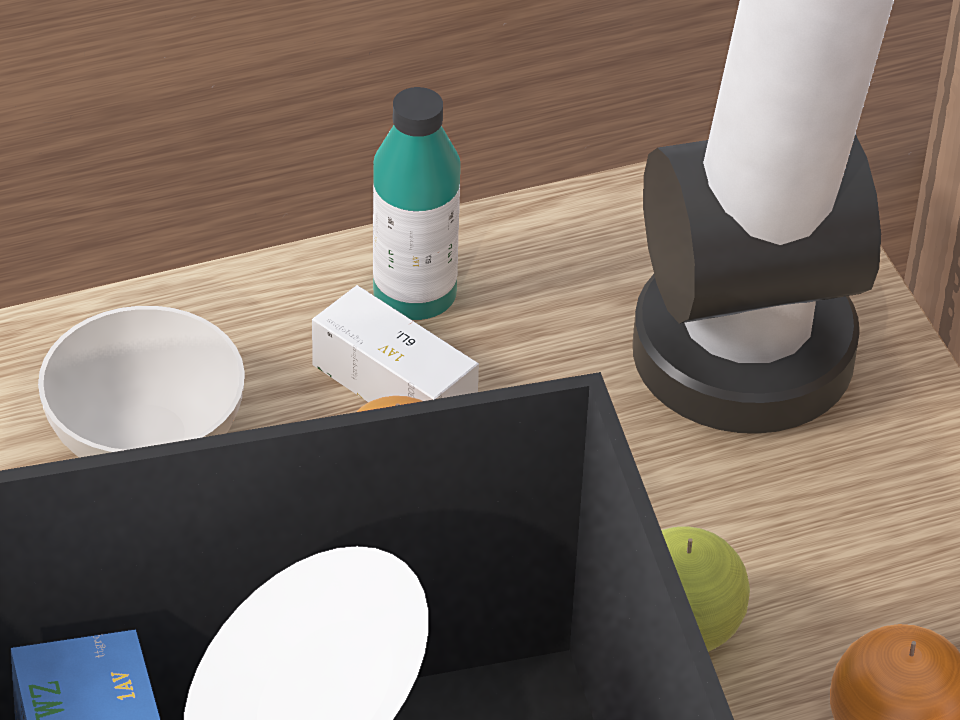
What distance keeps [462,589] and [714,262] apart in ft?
0.822

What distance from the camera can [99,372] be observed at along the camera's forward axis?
1.871m

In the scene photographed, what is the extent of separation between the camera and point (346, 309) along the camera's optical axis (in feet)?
6.176

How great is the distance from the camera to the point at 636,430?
1.876 m

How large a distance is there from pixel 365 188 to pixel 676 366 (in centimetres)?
125.2

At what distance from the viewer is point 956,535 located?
5.983 feet

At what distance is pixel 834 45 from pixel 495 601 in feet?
1.166

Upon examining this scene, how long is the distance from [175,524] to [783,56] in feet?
1.338

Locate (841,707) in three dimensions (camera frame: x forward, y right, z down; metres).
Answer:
(1.676, 0.196, 0.188)

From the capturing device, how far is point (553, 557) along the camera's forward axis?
1.689m

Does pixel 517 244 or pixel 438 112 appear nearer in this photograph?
pixel 438 112

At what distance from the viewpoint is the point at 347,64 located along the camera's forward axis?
3.214 meters

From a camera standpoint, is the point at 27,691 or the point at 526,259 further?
the point at 526,259

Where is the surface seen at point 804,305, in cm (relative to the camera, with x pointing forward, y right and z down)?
(185.1, 19.4, -3.3)

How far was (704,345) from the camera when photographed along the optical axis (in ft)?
6.152

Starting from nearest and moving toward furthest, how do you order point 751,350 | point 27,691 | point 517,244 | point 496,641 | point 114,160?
point 27,691 < point 496,641 < point 751,350 < point 517,244 < point 114,160

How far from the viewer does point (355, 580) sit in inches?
61.01
